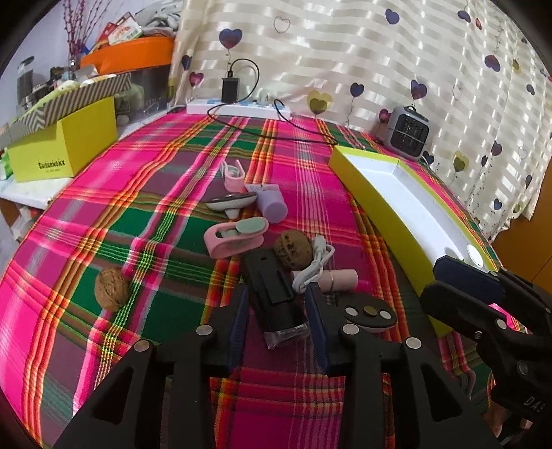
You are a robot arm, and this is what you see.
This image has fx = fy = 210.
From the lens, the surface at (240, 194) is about 0.18 metres away.
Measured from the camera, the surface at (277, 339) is 0.11 metres away.
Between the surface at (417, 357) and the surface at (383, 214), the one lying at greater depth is the surface at (383, 214).
